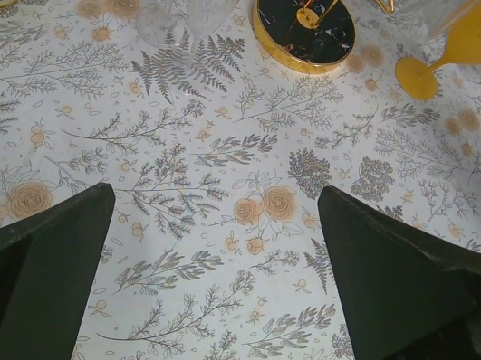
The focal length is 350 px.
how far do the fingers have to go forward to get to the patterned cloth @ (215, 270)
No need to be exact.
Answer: Something like 2 inches.
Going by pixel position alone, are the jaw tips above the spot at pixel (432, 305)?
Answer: Yes.
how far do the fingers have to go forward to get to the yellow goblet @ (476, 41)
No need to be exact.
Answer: Something like 11 inches.
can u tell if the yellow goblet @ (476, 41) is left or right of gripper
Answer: Right, I think.
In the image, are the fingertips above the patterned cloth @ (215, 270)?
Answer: Yes.
